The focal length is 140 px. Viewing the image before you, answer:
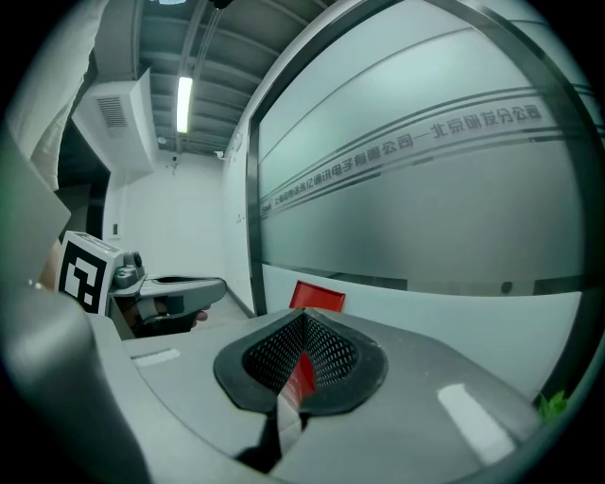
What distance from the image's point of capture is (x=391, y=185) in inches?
18.29

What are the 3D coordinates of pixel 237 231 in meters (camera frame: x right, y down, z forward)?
(-0.925, -0.130, 1.921)

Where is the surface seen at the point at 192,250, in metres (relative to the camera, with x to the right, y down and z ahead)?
(-2.473, 0.218, 2.730)

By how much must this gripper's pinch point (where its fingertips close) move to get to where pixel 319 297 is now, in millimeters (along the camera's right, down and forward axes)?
(104, 274, 675)

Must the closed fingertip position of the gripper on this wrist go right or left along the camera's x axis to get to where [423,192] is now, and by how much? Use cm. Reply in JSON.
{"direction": "right", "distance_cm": 41.1}

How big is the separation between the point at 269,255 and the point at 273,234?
213 millimetres

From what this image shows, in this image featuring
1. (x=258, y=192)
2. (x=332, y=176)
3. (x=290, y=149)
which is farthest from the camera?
(x=258, y=192)

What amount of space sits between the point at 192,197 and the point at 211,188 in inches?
19.94

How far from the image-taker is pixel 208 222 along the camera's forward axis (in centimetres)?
299.5

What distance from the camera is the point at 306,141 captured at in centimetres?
79.9

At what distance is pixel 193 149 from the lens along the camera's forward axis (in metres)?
2.73

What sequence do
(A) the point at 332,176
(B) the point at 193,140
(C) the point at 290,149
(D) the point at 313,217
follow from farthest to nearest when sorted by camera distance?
(B) the point at 193,140
(C) the point at 290,149
(D) the point at 313,217
(A) the point at 332,176

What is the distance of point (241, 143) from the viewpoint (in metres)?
1.79

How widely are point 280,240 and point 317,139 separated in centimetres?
75.3

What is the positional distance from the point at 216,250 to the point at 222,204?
1103mm

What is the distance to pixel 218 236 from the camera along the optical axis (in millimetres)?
3116

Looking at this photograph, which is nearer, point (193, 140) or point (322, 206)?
point (322, 206)

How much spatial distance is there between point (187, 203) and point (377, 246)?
3806mm

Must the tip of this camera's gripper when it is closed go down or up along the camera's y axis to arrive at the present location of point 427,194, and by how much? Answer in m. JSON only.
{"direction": "up", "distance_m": 0.205}

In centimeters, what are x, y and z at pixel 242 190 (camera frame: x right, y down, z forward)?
(-77.1, -63.6, 168.9)

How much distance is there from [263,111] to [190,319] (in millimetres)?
2005

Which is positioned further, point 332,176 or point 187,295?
point 332,176

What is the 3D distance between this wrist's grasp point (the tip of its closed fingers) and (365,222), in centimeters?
54.5

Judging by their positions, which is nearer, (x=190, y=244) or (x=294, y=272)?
(x=294, y=272)

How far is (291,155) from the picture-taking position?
93.5 cm

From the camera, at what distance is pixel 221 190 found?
3254 millimetres

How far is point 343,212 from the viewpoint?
645 millimetres
